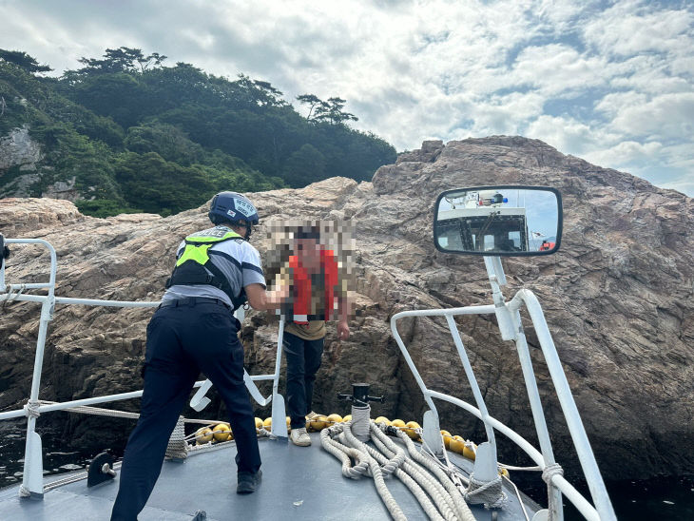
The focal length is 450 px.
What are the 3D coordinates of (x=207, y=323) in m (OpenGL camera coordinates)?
(-0.65, -0.29, -2.07)

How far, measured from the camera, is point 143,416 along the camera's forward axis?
6.63 ft

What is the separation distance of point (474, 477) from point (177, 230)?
8.18m

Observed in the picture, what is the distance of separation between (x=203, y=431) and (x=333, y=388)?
331cm

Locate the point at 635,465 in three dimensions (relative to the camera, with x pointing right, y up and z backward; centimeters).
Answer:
(407, -289, -630)

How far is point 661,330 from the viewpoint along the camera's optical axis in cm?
722

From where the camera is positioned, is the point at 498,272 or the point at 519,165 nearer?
the point at 498,272

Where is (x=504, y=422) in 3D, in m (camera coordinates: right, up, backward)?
(2.29, -2.36, -6.51)

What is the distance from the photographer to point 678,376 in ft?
21.9

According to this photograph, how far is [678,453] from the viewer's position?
20.8 feet

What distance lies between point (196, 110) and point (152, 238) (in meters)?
34.7

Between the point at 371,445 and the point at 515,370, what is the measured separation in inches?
166

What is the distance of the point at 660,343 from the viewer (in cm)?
704

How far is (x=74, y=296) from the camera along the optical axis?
780cm

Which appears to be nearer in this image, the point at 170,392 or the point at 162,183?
the point at 170,392

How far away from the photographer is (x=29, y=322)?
25.9ft

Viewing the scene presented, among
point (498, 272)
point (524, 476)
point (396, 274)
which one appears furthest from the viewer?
point (396, 274)

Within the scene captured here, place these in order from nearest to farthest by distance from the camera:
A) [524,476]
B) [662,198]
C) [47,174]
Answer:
[524,476] < [662,198] < [47,174]

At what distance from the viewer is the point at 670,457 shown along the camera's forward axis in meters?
6.34

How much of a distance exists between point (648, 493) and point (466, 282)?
12.3 feet

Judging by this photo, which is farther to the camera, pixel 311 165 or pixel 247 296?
pixel 311 165

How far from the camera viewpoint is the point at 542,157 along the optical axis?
10453mm

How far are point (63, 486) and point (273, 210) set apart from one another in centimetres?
783
